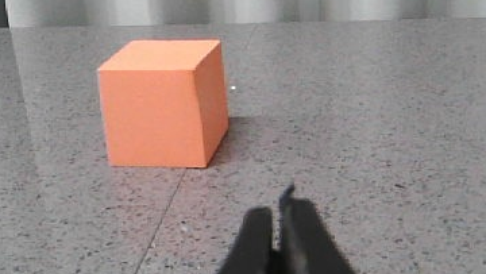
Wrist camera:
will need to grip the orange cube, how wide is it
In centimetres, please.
8.1 cm
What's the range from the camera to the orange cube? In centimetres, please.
38.3 cm
